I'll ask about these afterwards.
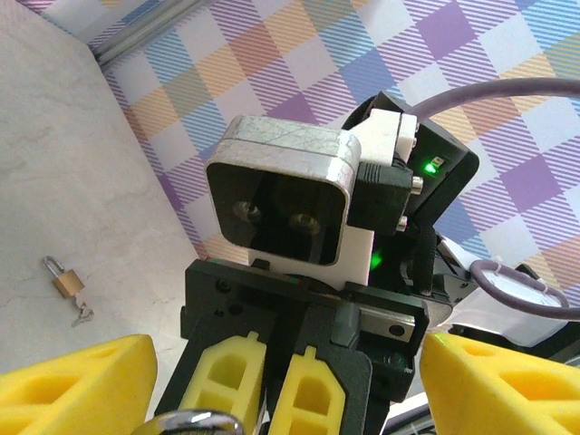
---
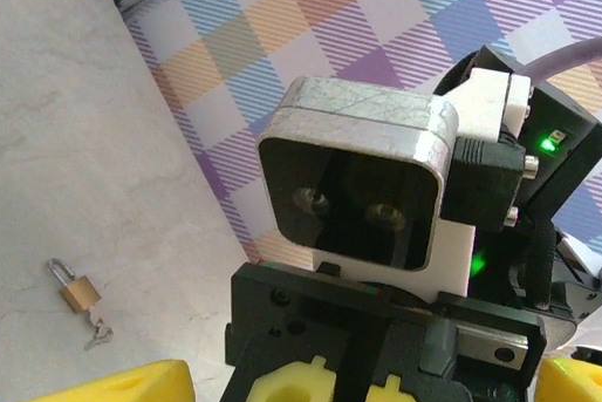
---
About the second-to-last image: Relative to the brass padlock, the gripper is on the right.
